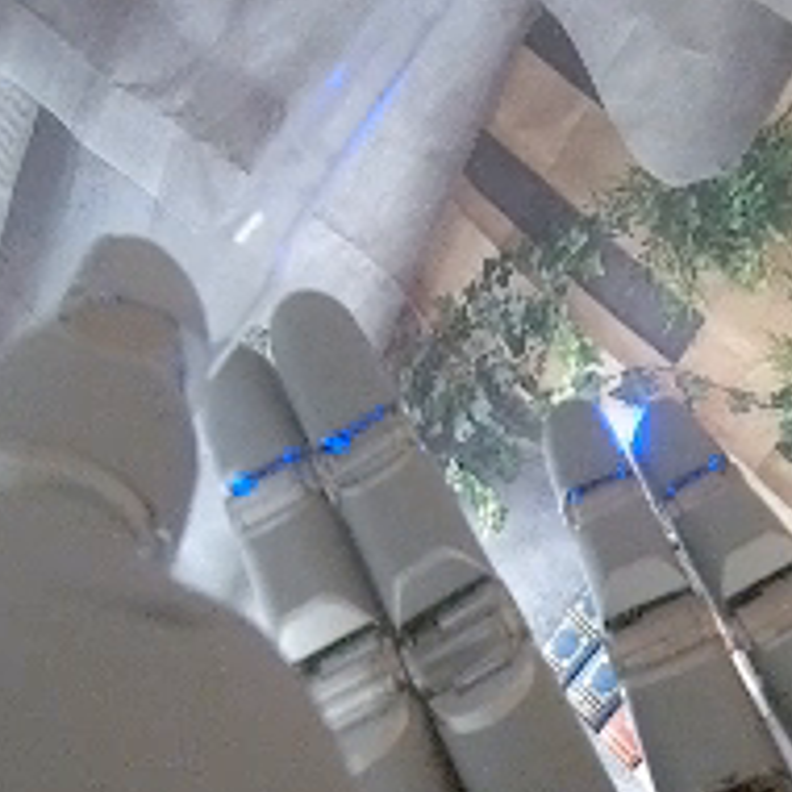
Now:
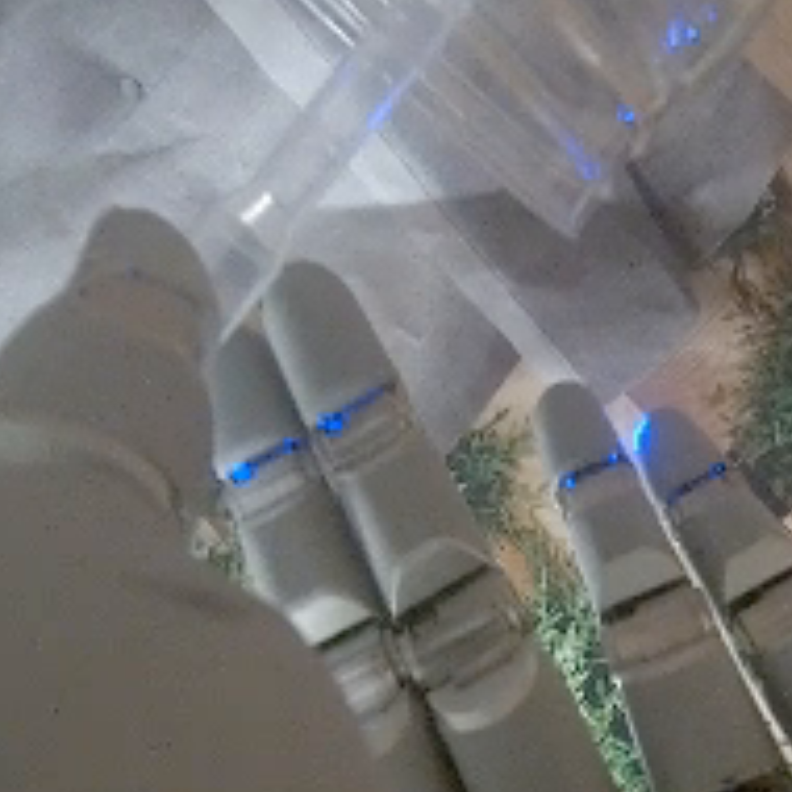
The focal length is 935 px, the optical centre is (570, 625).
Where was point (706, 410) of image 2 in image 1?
out of view
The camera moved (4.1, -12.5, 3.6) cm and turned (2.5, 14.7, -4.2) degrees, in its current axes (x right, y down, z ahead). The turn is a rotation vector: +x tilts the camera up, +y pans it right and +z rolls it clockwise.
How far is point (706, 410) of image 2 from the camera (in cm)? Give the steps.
In image 1: out of view, so can't triangulate
Estimated depth: about 46.9 cm
